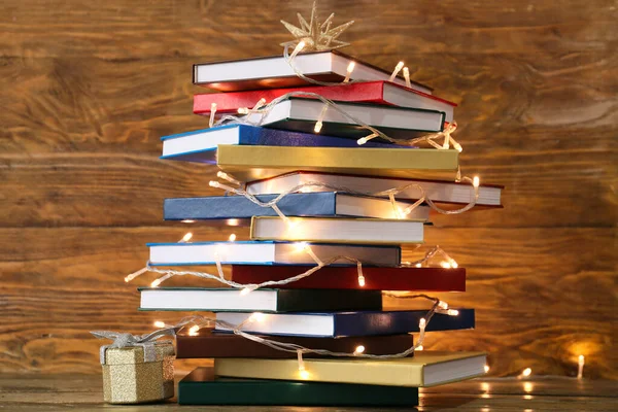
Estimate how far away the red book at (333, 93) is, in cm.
157.3
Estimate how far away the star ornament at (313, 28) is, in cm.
157.6
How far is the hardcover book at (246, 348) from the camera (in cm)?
152.3
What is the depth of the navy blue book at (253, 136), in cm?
154.9
